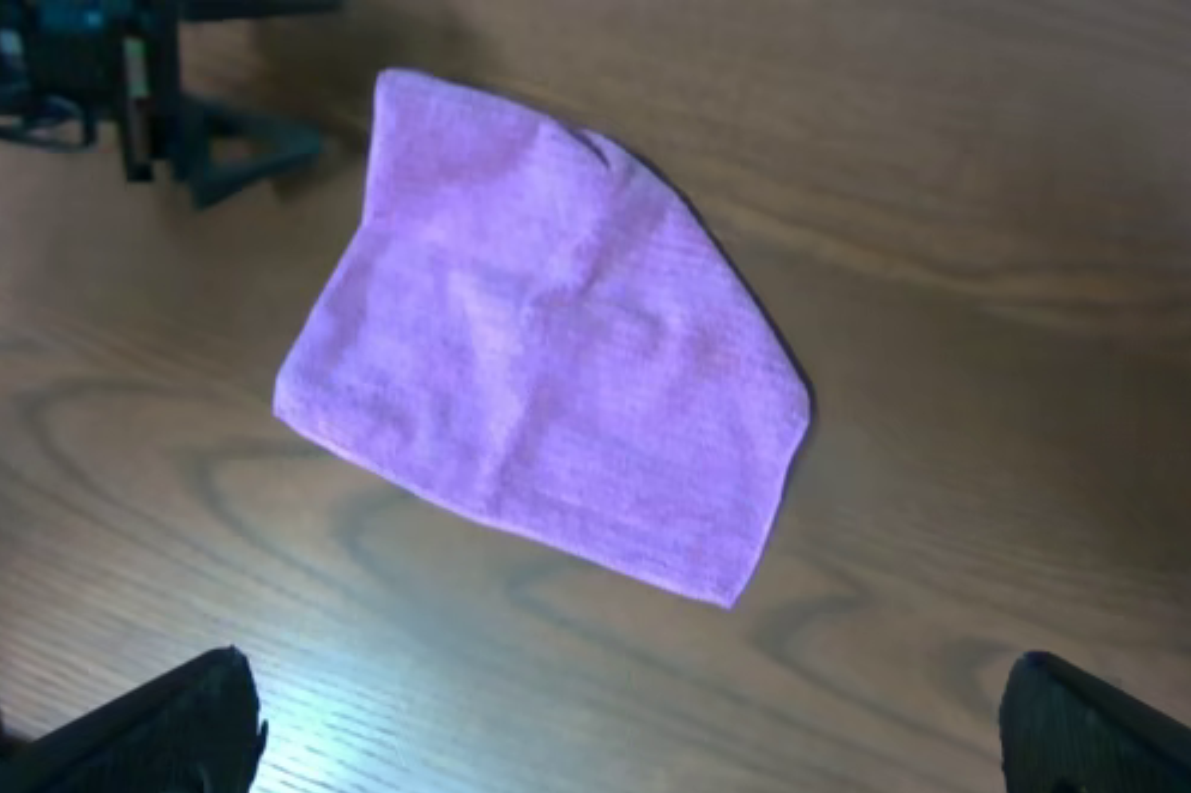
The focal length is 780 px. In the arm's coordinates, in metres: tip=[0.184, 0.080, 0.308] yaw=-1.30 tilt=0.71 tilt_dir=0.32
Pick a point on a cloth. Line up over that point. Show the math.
Cloth: at (537, 367)
Where the gripper would land: (648, 668)
Error right in the image ≈ -0.060 m
Error up in the image ≈ 0.161 m
Image right, in the arm's axes = (cos(yaw), sin(yaw)) = (cos(-1.30), sin(-1.30)) = (0.267, -0.964)
Image up, in the arm's axes = (-sin(yaw), cos(yaw)) = (0.964, 0.267)
Move = error right × image right + error up × image up = -0.060 × (0.267, -0.964) + 0.161 × (0.964, 0.267) = (0.139, 0.101) m
Goal = tip + move = (0.184, 0.080) + (0.139, 0.101) = (0.323, 0.181) m
Length of the move = √(0.139² + 0.101²) = 0.172 m
Lined up before moving (within 0.02 m)? 0.172 ≥ 0.02, so no
